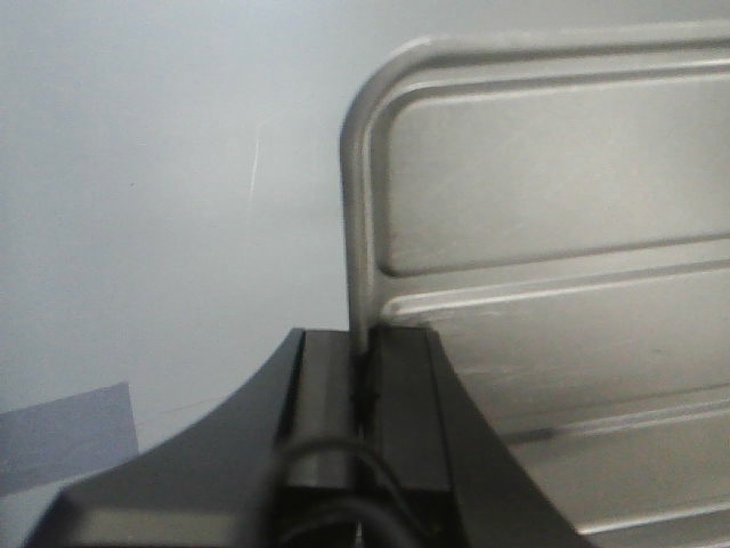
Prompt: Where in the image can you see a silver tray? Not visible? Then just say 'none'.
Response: (549, 287)

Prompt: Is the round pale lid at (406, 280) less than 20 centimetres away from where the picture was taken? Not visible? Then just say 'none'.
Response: none

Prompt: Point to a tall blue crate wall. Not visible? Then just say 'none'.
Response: none

